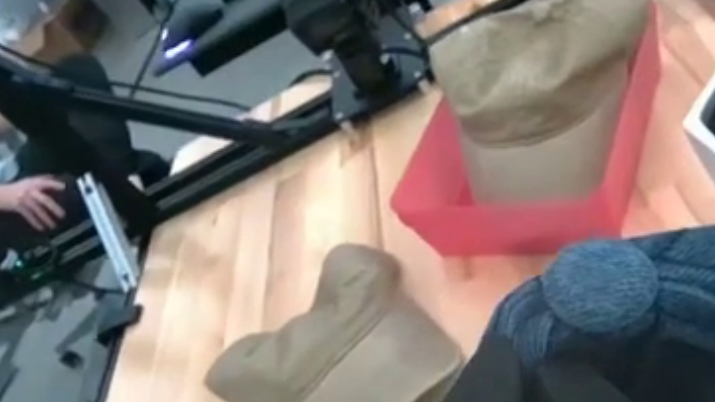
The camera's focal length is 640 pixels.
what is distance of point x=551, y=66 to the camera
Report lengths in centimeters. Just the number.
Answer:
49.6
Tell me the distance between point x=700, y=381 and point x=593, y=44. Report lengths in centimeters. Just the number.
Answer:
42.1
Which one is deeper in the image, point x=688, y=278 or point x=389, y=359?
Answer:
point x=389, y=359
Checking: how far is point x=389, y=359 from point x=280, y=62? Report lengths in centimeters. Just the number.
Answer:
73.6
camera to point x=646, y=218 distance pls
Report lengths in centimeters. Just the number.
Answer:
47.0
